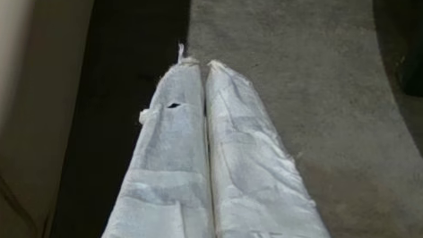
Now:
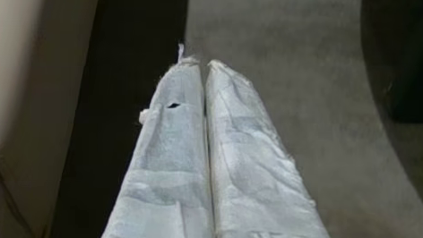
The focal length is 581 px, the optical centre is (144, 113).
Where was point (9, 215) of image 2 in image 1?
[6, 210]
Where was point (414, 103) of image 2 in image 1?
out of view
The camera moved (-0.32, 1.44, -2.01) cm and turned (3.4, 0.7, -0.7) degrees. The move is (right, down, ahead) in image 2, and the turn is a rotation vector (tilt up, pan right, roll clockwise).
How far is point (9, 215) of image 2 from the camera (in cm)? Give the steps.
In image 1: (6, 210)
Lens distortion: small
With the camera's turn undone = (6, 210) rotated by (-3.4, -0.7, 0.7) degrees = (-5, 244)
Parallax in y = 244 - 215 = 29 px
Pixels from centre = 244 - 113 = 131 px
Depth = (focal length * move down - pixels from centre * move ahead) / parallax = (581 * 1.44 - 131 * (-2.01)) / 29 = (836.64 - (-263.31)) / 29 = 1099.95 / 29 = 37.9 cm
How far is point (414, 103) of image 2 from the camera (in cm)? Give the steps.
In image 1: out of view, so can't triangulate
Depth by eye: about 77.3 cm
